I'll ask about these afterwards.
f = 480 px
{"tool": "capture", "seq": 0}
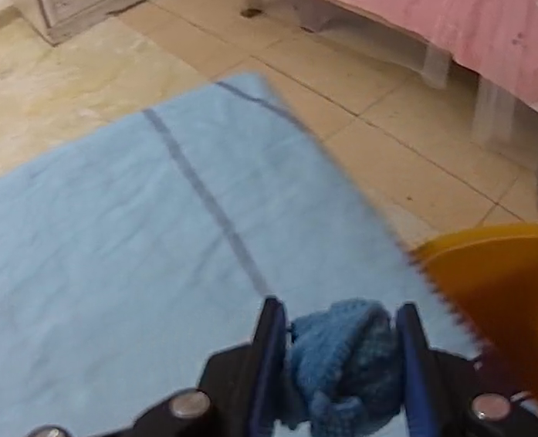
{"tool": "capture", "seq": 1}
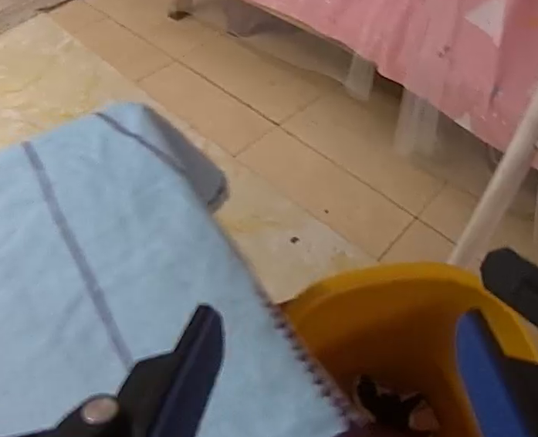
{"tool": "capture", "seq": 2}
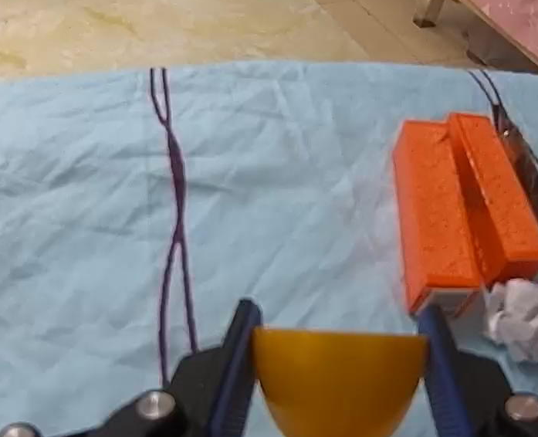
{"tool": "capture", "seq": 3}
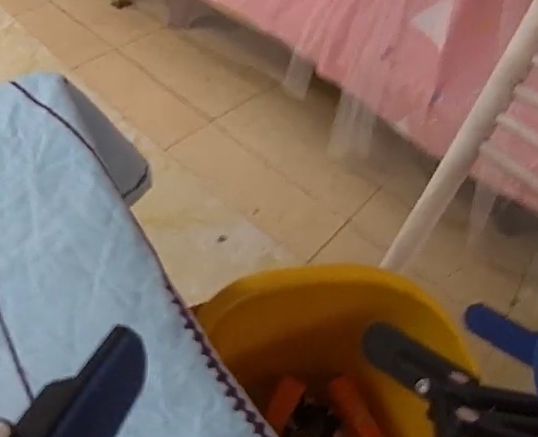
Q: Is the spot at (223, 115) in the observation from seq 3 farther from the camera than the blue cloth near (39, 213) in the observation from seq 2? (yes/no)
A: Yes
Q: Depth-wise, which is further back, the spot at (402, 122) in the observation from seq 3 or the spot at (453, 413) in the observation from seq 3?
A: The spot at (402, 122) in the observation from seq 3
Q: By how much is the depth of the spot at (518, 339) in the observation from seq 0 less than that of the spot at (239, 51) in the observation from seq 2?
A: 113 cm
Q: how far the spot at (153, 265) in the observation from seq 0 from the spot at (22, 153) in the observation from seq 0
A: 148 cm
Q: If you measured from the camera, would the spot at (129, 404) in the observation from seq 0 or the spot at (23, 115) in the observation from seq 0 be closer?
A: The spot at (129, 404) in the observation from seq 0
